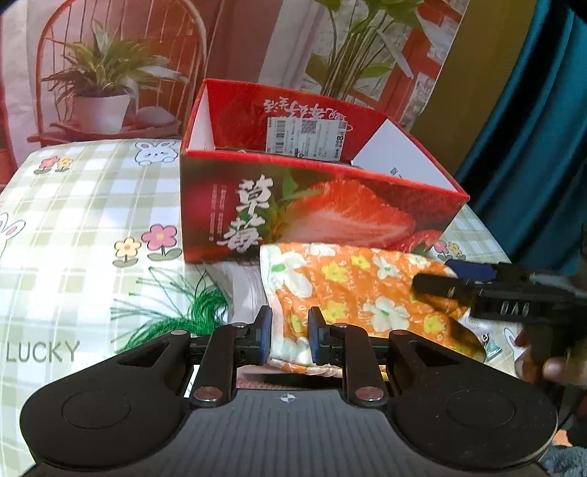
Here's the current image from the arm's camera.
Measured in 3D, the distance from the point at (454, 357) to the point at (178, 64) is 56.6cm.
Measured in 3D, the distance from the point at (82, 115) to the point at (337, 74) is 55.8cm.
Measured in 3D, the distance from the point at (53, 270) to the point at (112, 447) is 27.4cm.
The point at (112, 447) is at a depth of 3.7cm.
